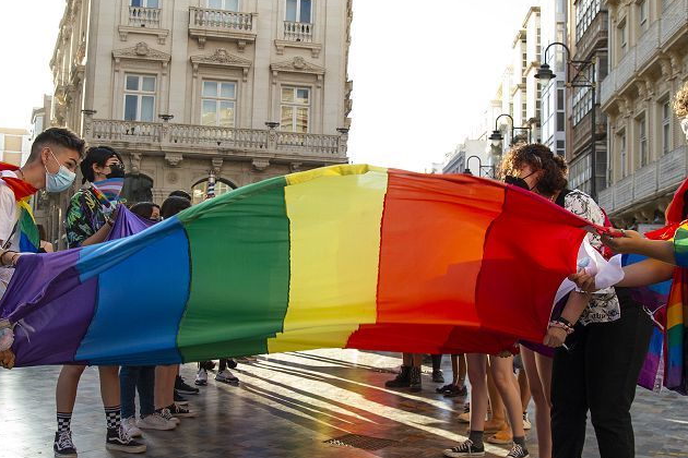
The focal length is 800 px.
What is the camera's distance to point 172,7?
38407 millimetres

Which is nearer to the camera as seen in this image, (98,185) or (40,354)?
(40,354)

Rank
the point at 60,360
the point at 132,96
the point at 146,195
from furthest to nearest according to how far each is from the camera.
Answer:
the point at 132,96, the point at 146,195, the point at 60,360

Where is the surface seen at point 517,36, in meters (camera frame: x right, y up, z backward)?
(15.23, 16.95, -70.57)

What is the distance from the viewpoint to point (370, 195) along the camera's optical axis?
4.58m

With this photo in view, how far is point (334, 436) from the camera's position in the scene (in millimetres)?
6934

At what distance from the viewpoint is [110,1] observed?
37889 millimetres

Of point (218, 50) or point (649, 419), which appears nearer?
point (649, 419)

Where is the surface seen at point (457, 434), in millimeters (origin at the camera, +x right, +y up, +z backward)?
(1011, -1843, -7102)

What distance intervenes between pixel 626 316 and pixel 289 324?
187cm

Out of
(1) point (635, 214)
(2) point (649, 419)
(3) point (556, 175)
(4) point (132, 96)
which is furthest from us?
(4) point (132, 96)

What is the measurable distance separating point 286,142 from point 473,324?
3382cm

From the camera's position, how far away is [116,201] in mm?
6188

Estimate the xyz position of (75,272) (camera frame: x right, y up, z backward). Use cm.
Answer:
(-148, -24, -440)

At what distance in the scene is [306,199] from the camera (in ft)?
14.9

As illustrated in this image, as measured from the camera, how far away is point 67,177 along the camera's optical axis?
14.6 ft

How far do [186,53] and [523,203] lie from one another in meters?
35.9

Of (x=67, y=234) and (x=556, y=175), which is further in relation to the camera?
(x=67, y=234)

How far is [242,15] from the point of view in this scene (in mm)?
38705

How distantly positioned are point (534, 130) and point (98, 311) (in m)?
57.9

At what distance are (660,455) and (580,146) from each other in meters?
37.1

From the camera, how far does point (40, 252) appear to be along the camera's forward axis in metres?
5.01

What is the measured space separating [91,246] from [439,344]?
223 cm
